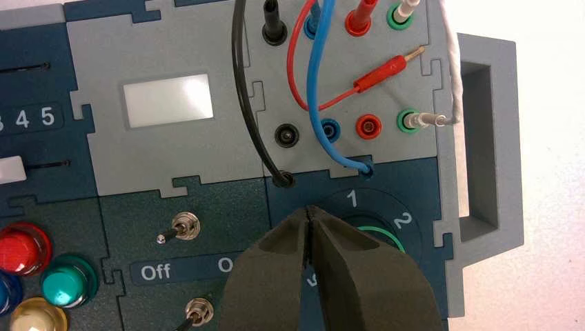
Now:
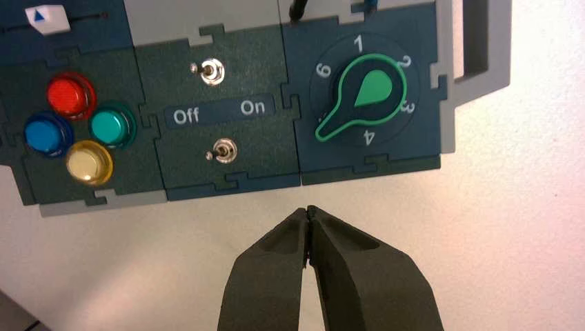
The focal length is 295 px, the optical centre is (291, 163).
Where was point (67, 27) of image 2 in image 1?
[23, 177]
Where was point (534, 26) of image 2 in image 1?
[539, 144]
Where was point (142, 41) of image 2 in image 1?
[108, 192]
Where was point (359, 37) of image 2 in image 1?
[352, 192]
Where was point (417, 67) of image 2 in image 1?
[419, 225]
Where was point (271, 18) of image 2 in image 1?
[254, 172]
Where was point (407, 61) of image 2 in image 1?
[407, 218]
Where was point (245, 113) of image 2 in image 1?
[224, 271]
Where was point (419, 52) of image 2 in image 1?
[421, 208]
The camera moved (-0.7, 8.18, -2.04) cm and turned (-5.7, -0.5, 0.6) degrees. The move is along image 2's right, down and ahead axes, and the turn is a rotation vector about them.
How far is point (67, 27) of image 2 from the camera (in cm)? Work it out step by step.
Same point in image 1: (23, 177)
Lens distortion: small
Without the rotation = (23, 177) rotated by (5.7, 0.5, -0.6) degrees = (28, 150)
Disparity in y = 150 - 27 = 123 px
Pixels from centre = 150 - 163 = -13 px
Depth = (focal length · move down - pixels from centre · move ahead) / disparity = (295 · 8.18 - (-13) · (-2.04)) / 123 = (2413.1 - 26.52) / 123 = 2386.58 / 123 = 19.4 cm
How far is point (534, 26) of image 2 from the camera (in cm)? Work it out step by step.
Same point in image 1: (539, 144)
Lens distortion: small
Without the rotation = (539, 144) rotated by (5.7, 0.5, -0.6) degrees = (546, 111)
Disparity in y = 111 - 26 = 85 px
Pixels from centre = 111 - 163 = -52 px
Depth = (focal length · move down - pixels from centre · move ahead) / disparity = (295 · 8.18 - (-52) · (-2.04)) / 85 = (2413.1 - 106.08) / 85 = 2307.02 / 85 = 27.1 cm
